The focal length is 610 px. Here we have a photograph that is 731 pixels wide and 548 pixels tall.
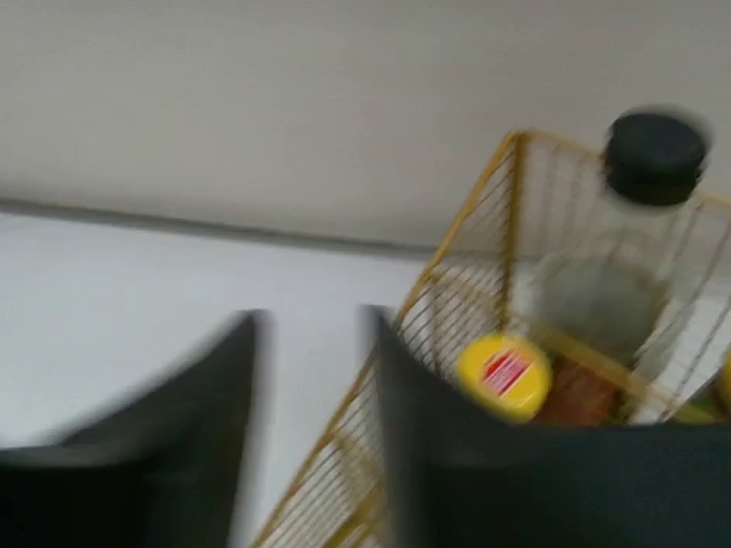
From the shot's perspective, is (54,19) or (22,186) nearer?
(54,19)

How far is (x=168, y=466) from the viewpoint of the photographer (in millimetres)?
62

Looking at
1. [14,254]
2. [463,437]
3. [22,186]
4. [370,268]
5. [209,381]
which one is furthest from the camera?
[22,186]

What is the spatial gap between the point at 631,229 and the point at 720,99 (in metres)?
0.258

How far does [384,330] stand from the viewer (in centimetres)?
12.5

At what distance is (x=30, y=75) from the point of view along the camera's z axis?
52.9 centimetres

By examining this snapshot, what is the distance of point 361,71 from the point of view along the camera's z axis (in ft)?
1.484

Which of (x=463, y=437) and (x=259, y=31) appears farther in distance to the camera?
(x=259, y=31)

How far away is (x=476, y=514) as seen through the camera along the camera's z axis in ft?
0.144

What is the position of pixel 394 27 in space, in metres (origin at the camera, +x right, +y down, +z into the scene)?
(0.020, -0.172, 0.419)

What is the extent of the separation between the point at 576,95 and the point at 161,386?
0.404 meters

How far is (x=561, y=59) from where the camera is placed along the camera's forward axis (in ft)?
1.349

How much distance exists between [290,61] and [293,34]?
2.2 cm

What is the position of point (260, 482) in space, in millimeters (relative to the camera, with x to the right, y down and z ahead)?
(-74, 147, 437)

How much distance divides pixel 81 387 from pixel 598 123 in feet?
1.492

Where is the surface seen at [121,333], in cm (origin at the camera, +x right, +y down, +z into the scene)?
(-21.5, 5.2, 53.1)

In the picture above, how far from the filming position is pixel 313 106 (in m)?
0.486

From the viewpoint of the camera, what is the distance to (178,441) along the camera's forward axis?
7.2cm

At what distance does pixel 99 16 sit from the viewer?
466 mm

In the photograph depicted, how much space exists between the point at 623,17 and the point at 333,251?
0.304 meters

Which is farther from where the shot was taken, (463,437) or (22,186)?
(22,186)

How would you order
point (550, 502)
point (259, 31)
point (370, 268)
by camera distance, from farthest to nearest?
point (370, 268) > point (259, 31) > point (550, 502)

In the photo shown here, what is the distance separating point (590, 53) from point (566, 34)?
0.070ft
